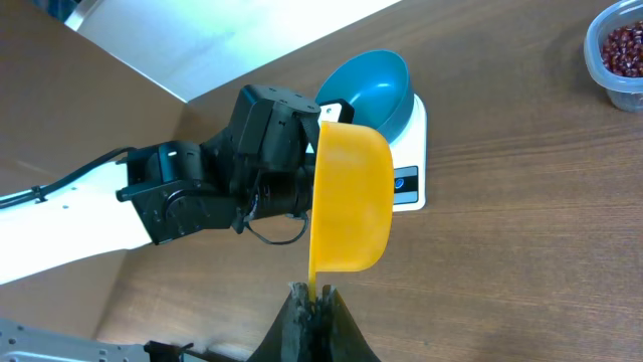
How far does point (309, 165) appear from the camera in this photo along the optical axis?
13.14 inches

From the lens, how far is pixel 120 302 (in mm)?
844

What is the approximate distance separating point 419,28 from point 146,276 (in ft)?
2.791

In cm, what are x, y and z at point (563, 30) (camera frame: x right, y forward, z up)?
(34.1, 45.0, 20.9)

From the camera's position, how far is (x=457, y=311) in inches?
14.91

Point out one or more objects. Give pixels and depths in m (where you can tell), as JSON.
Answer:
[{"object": "clear tub", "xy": [603, 74]}, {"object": "yellow scoop", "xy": [351, 196], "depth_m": 0.102}]

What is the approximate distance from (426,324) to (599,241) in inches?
7.94

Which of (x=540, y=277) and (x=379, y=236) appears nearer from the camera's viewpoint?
(x=379, y=236)

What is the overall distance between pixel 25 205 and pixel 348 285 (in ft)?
1.238

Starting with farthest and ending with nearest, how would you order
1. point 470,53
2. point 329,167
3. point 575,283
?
point 470,53
point 575,283
point 329,167

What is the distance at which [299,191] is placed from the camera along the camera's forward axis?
326 millimetres

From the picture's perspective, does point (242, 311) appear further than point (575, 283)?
Yes

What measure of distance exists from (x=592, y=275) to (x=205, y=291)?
24.44 inches

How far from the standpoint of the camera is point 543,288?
0.340 meters

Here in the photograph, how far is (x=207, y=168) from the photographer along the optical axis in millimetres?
283

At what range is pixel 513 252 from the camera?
37.0cm

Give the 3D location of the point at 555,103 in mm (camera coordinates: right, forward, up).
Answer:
(303, 414, 99)

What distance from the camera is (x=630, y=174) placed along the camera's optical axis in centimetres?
33.8
